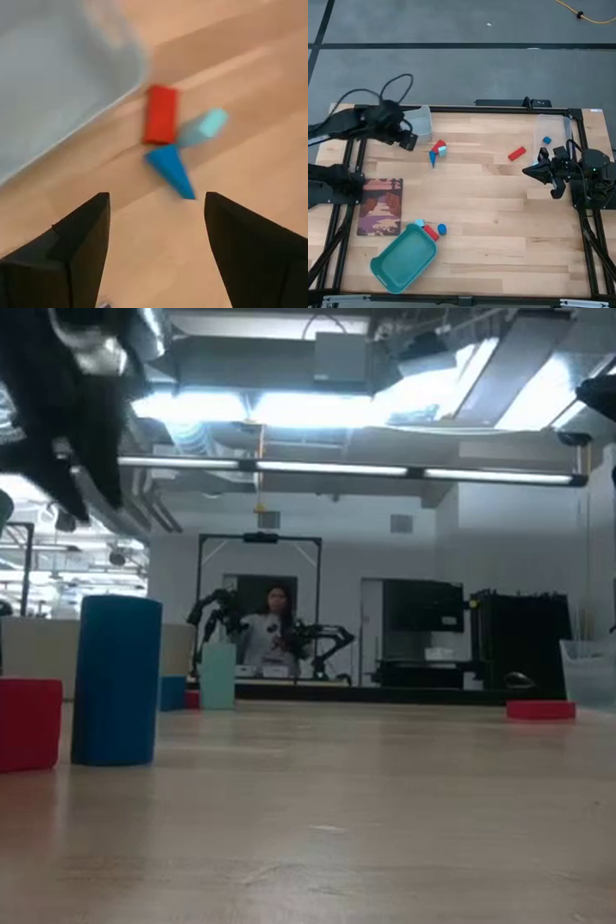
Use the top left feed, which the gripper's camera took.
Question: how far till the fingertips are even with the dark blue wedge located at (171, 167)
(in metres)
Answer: Estimated 0.162 m.

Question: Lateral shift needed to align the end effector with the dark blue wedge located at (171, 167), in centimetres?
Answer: 3.2 cm right or so.

